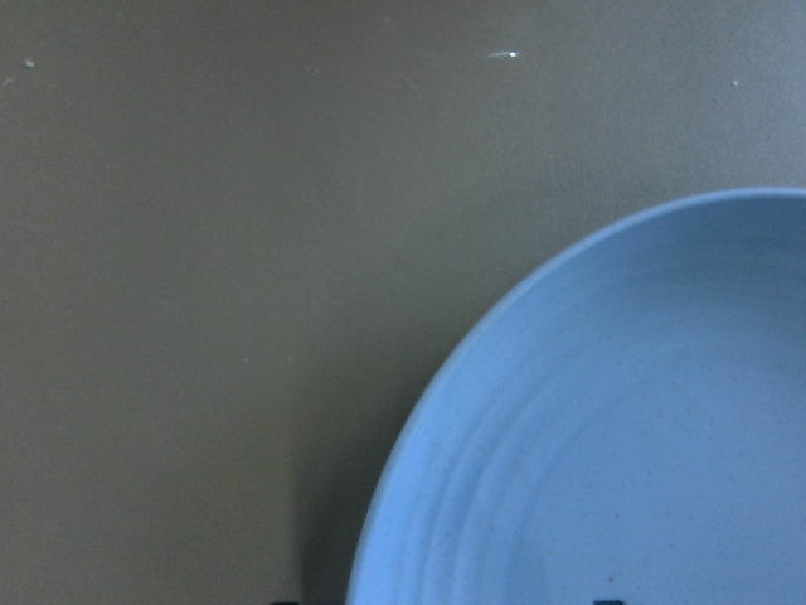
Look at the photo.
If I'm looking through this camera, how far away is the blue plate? 6.4 in
